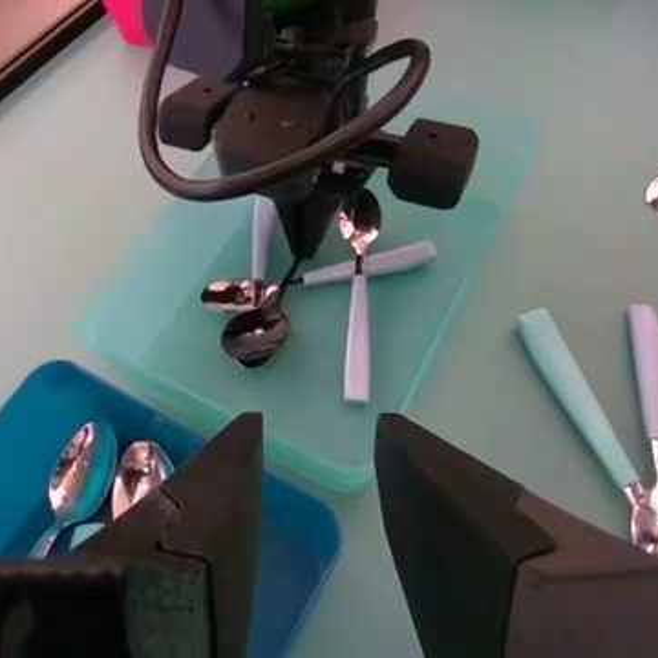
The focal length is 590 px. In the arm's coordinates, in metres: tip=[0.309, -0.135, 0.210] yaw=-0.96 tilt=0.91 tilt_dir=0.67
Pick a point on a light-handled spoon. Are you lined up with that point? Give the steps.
Light-handled spoon: pixel (84, 465)
Where the gripper would land, going straight down: (326, 605)
Gap right in the picture: about -0.129 m
Gap up in the picture: about 0.071 m
Picture right, in the arm's axes = (cos(yaw), sin(yaw)) = (cos(-0.96), sin(-0.96)) = (0.574, -0.819)
Picture up, in the arm's axes = (-sin(yaw), cos(yaw)) = (0.819, 0.574)
Move = gap right * picture right + gap up * picture up = -0.129 * (0.574, -0.819) + 0.071 * (0.819, 0.574) = (-0.016, 0.146) m
Goal = tip + move = (0.309, -0.135) + (-0.016, 0.146) = (0.293, 0.011) m
Length of the move = sqrt((-0.016)^2 + 0.146^2) = 0.147 m
Lined up (within 0.02 m)? 0.147 >= 0.02, so no
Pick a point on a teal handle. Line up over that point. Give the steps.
Teal handle: pixel (551, 357)
Where the gripper would land, going straight down: (326, 605)
Gap right in the picture: about 0.136 m
Gap up in the picture: about 0.126 m
Picture right, in the arm's axes = (cos(yaw), sin(yaw)) = (cos(-0.96), sin(-0.96)) = (0.574, -0.819)
Picture up, in the arm's axes = (-sin(yaw), cos(yaw)) = (0.819, 0.574)
Move = gap right * picture right + gap up * picture up = 0.136 * (0.574, -0.819) + 0.126 * (0.819, 0.574) = (0.181, -0.039) m
Goal = tip + move = (0.309, -0.135) + (0.181, -0.039) = (0.490, -0.174) m
Length of the move = sqrt(0.181^2 + (-0.039)^2) = 0.185 m
Already lined up (within 0.02 m)? 0.185 >= 0.02, so no
